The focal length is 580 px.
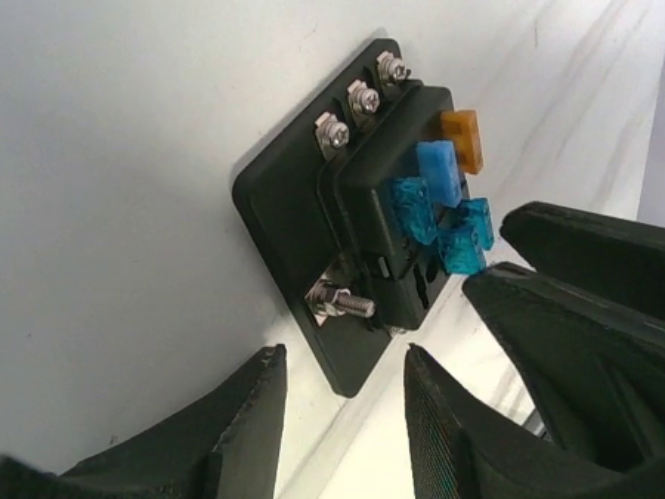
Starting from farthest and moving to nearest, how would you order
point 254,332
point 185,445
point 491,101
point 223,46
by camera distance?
point 491,101, point 254,332, point 223,46, point 185,445

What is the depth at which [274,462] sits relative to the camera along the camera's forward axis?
12.7 centimetres

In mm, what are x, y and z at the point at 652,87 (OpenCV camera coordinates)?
(276, -139, 498)

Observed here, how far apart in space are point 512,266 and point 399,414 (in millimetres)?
100

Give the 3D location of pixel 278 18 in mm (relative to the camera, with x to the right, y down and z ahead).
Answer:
(-12, -51, 131)

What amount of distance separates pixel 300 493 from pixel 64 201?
0.390ft

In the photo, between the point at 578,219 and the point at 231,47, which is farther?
the point at 578,219

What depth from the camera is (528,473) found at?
6.9 cm

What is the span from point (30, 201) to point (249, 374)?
5.2 centimetres

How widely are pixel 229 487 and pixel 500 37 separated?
203mm

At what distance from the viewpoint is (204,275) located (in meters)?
0.13

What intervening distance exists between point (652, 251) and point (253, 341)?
102mm

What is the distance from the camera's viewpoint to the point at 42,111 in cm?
9.4

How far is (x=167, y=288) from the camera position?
0.12 m

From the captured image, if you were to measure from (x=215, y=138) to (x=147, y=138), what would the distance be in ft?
0.05

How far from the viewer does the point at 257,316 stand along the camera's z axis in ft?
0.47

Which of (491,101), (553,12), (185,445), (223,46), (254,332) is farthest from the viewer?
(553,12)

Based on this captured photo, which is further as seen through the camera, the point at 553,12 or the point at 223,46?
the point at 553,12

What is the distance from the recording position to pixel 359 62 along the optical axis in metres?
0.15

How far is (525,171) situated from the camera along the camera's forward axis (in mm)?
282

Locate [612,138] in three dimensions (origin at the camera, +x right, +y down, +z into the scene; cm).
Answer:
(20.2, -8.0, 41.6)

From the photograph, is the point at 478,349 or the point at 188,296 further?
the point at 478,349

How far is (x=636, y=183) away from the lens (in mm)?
529
